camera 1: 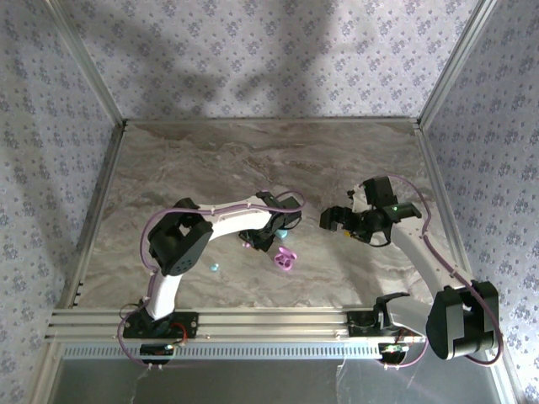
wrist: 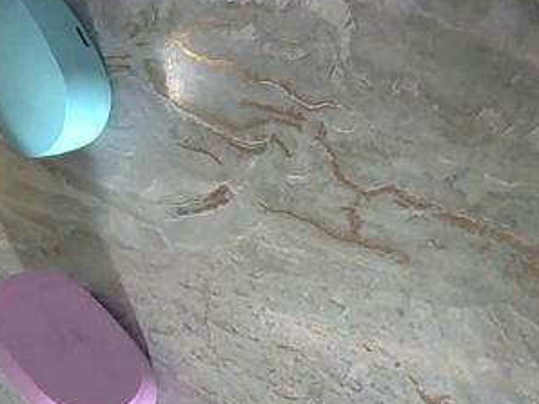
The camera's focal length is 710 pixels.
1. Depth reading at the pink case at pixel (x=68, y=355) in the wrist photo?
The pink case at pixel (x=68, y=355) in the wrist photo sits 220mm from the camera.
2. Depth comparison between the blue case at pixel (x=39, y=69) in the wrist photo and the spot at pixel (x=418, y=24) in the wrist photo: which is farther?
Between the blue case at pixel (x=39, y=69) in the wrist photo and the spot at pixel (x=418, y=24) in the wrist photo, the more distant from the lens is the blue case at pixel (x=39, y=69) in the wrist photo.
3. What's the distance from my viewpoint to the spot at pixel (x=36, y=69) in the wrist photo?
From where the picture was taken, the spot at pixel (x=36, y=69) in the wrist photo is about 221mm away.
